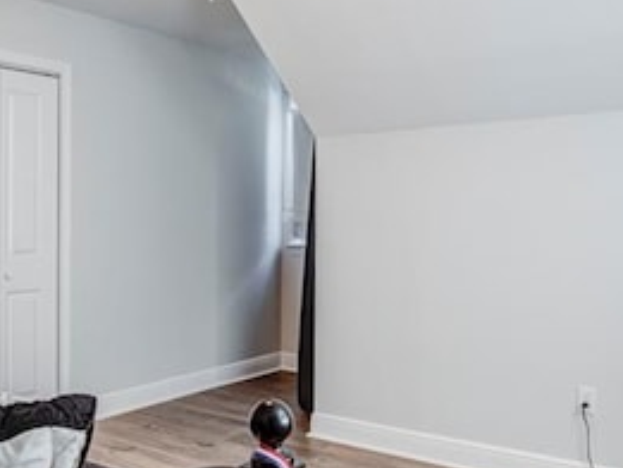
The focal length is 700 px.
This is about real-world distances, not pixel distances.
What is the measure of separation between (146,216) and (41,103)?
1045mm

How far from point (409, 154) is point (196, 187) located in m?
1.69

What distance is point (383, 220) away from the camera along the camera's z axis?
403cm

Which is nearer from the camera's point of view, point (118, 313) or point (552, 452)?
point (552, 452)

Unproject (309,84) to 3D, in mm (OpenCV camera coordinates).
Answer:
(-31, -829, 3887)

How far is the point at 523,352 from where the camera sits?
3634 mm

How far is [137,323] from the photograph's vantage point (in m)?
4.51

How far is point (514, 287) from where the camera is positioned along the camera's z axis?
12.0ft

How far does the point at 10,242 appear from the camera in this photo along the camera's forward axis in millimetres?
3742

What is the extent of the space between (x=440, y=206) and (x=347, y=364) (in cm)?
105

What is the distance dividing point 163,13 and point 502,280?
2458 millimetres

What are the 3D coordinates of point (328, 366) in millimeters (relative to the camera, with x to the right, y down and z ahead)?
(74, 767, 4204)

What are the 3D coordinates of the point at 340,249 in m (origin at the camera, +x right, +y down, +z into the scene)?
(0.14, 0.08, 4.17)

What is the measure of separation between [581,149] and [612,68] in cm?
43

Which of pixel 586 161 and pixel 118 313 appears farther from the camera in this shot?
pixel 118 313

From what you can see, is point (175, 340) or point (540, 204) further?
point (175, 340)

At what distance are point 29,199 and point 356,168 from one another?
1.88 m

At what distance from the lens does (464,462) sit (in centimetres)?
375

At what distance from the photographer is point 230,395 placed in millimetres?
4946

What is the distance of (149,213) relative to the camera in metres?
4.58

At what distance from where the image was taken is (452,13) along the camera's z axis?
3.22m
